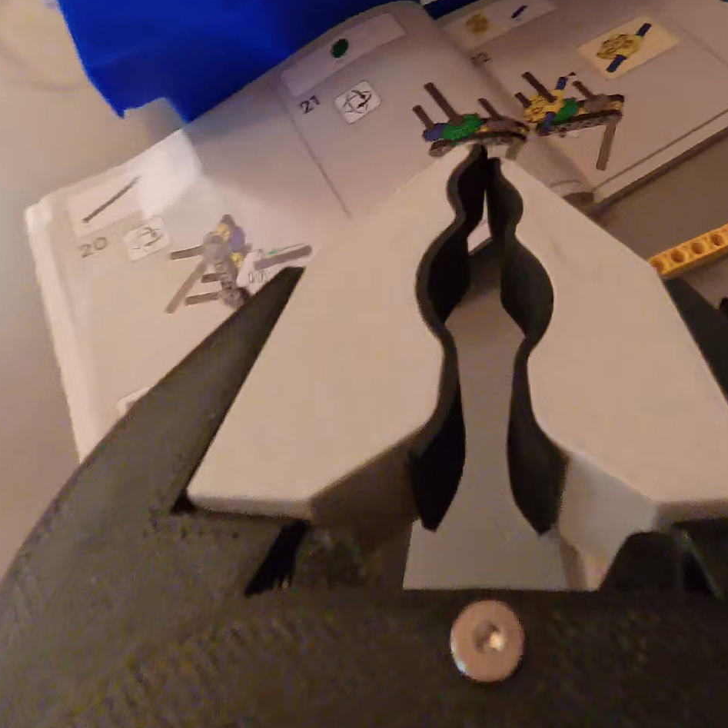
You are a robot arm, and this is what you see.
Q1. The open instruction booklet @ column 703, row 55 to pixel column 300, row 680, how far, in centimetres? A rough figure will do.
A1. 27

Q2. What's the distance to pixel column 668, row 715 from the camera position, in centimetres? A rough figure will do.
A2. 5

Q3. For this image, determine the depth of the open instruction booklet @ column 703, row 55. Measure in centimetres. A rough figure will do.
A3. 22

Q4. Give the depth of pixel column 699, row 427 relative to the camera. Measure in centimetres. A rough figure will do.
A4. 7

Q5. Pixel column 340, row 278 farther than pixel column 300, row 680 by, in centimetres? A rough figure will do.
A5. 4

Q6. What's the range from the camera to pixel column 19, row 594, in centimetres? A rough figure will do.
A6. 7

